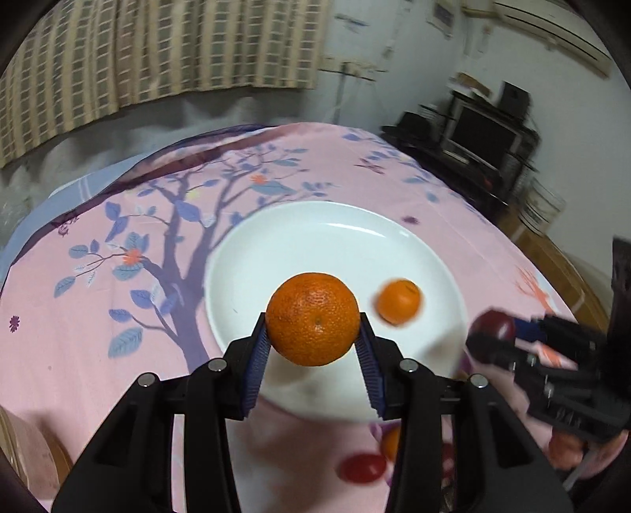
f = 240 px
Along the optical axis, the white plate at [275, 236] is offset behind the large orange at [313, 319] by eighteen centimetres.
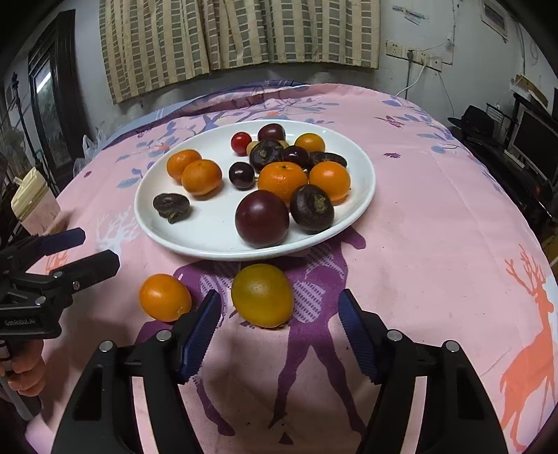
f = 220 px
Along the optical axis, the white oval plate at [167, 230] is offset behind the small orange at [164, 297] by six centimetres.
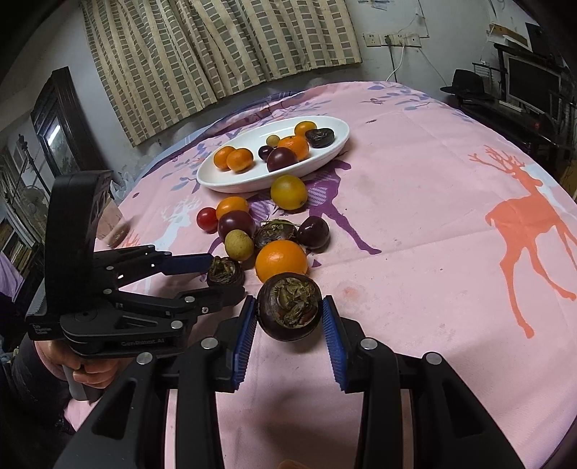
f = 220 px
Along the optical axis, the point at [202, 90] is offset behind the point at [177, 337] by seventy-one centimetres.
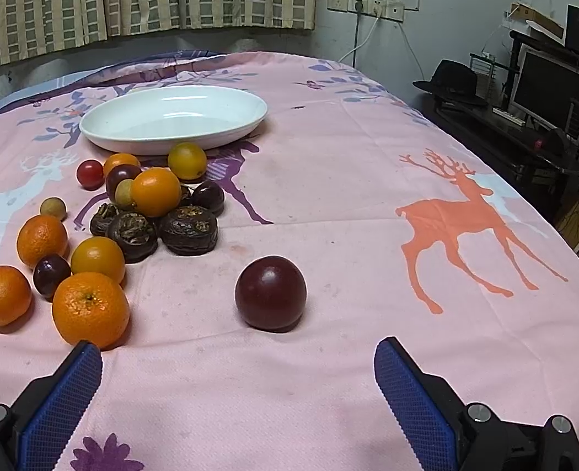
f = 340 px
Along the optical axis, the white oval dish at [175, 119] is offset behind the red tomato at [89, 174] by seventeen centimetres.
